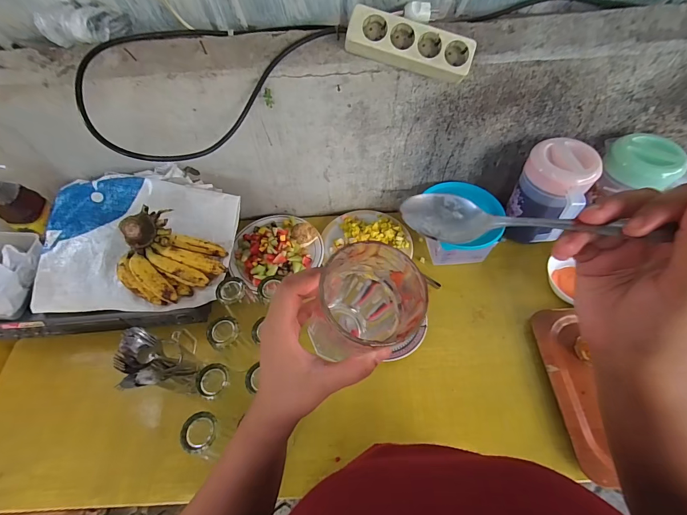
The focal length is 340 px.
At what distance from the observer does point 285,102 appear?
2.003 feet

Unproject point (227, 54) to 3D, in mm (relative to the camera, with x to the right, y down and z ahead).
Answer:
(-190, -333, 551)

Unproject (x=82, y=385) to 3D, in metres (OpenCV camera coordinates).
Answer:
(-0.514, 0.253, 0.660)

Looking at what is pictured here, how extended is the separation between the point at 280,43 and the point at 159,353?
56.1 cm

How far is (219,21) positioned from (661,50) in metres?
0.767

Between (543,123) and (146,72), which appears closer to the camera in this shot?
(146,72)

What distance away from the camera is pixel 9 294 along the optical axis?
646 millimetres

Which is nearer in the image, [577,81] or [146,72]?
[146,72]

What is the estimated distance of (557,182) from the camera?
656mm

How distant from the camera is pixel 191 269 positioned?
2.090 feet

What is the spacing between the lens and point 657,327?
0.631 ft

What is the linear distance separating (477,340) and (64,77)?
34.81 inches

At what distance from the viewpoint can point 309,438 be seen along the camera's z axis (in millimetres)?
599

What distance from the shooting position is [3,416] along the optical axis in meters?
0.620

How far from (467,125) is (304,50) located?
34.9 cm

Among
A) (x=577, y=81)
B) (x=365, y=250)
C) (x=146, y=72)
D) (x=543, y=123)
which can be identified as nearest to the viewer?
(x=365, y=250)

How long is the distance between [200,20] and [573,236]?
2.212 feet

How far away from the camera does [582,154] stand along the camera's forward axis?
653 mm

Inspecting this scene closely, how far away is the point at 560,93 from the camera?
2.079 ft

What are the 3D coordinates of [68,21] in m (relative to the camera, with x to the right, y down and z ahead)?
(-0.425, -0.366, 0.519)

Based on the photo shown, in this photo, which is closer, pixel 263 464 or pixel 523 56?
pixel 263 464

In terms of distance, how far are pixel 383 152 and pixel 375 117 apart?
0.091 m

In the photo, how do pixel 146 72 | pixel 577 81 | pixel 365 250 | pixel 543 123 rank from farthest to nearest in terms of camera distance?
pixel 543 123, pixel 577 81, pixel 146 72, pixel 365 250
